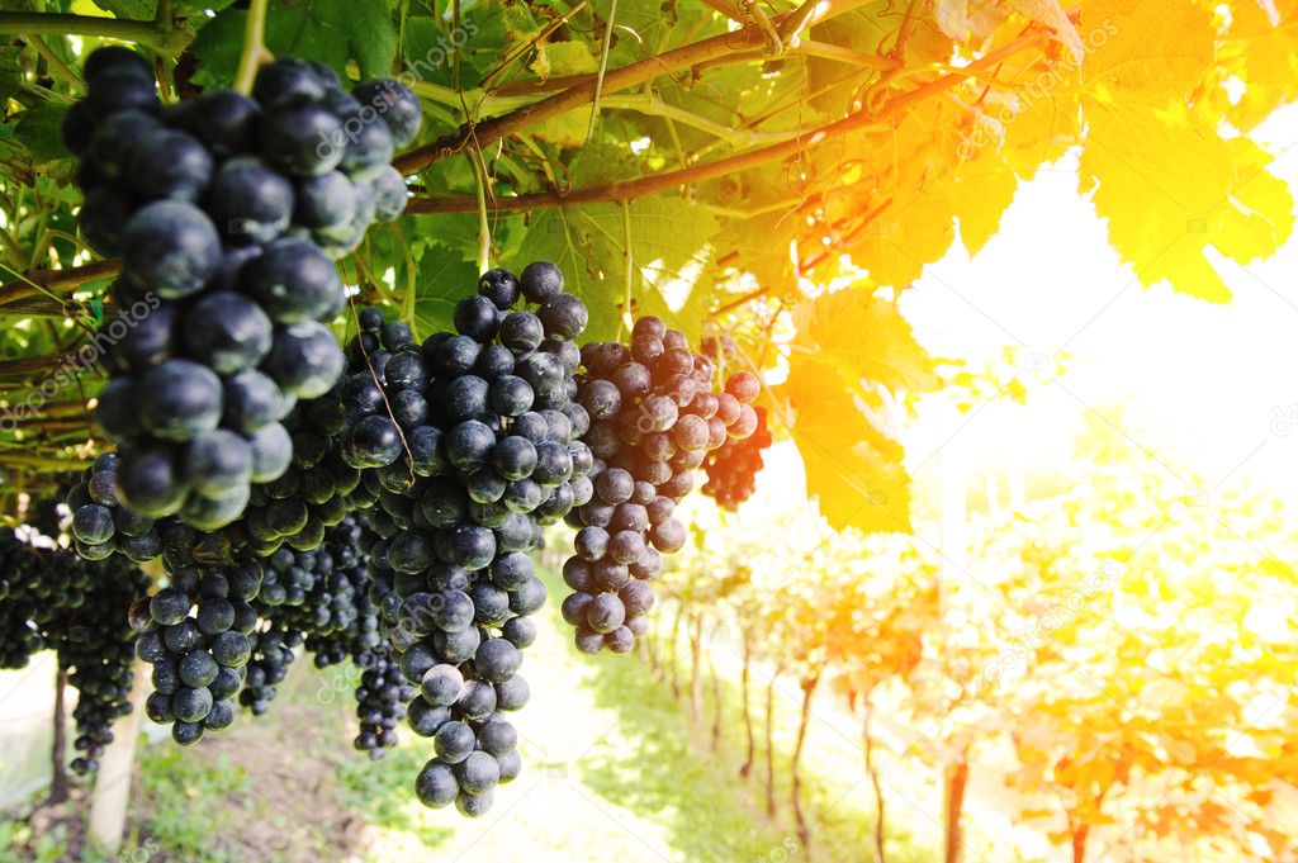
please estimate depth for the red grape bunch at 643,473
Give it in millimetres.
405 mm
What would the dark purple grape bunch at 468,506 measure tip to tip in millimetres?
187 mm
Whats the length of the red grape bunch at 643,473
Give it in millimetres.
137 mm
